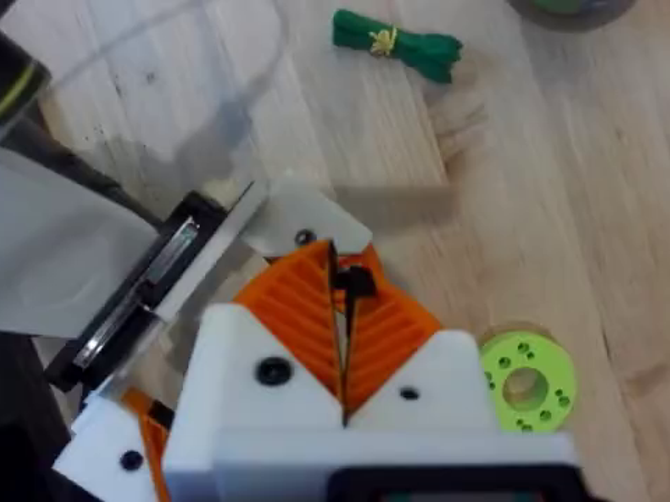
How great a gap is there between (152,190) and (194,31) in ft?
0.418

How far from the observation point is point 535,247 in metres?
0.422

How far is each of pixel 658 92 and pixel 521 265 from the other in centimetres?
18.0

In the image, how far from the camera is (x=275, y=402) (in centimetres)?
12.6

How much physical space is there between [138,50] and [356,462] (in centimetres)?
38.2

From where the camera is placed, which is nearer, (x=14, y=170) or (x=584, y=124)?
(x=14, y=170)

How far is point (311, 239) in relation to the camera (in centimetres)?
23.8

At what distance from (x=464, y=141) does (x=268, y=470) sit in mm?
354

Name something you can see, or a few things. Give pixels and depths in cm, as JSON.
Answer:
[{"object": "dark-green vegetable", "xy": [397, 43], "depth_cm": 38.1}, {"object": "bright-green disc", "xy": [526, 379], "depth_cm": 42.9}, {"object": "small black screw", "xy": [355, 280], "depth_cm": 18.1}]

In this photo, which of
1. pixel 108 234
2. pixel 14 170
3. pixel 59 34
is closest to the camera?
pixel 14 170

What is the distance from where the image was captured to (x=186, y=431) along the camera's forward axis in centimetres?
12.1

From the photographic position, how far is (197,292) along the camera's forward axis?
411 mm

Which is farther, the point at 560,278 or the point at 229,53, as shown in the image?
the point at 560,278

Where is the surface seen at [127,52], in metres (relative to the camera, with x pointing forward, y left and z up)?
(0.390, 0.160, 0.153)

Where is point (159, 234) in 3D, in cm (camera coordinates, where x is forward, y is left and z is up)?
(21.7, 7.5, 0.7)

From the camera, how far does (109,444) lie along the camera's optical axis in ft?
0.774

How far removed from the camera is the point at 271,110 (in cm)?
40.0

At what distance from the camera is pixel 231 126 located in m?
0.400
